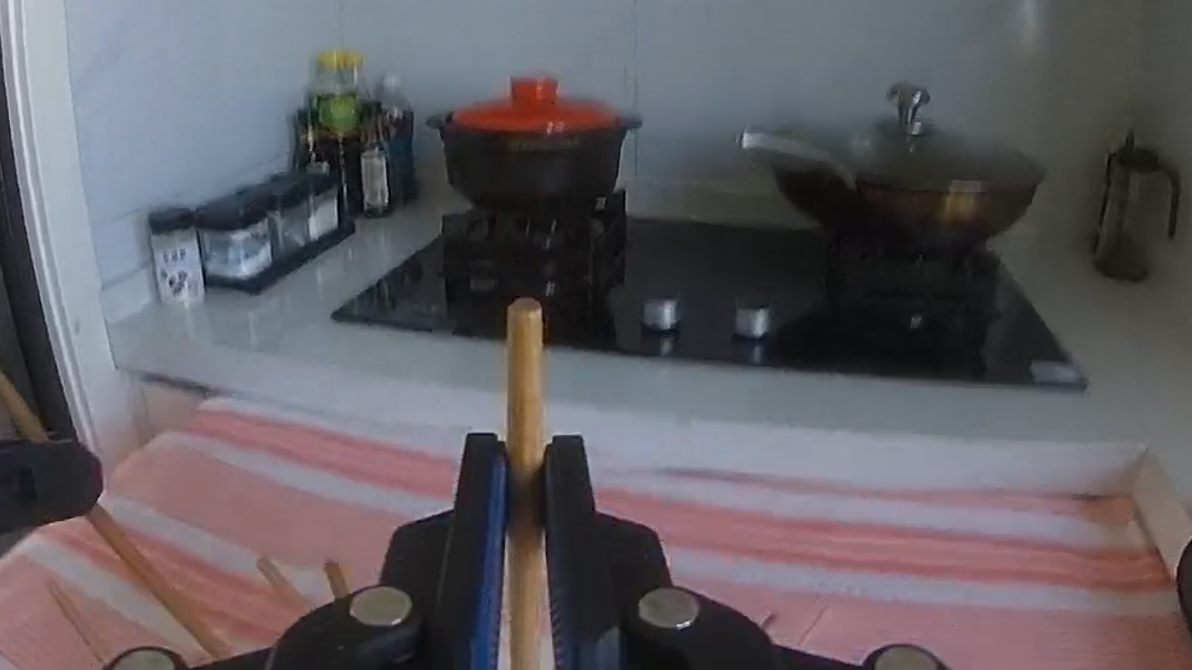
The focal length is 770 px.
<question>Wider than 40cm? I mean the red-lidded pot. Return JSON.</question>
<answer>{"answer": false}</answer>
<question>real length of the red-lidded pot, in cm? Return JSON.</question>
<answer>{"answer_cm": 21.7}</answer>
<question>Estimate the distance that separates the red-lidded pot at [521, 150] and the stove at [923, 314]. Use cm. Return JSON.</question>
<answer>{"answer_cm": 46.6}</answer>
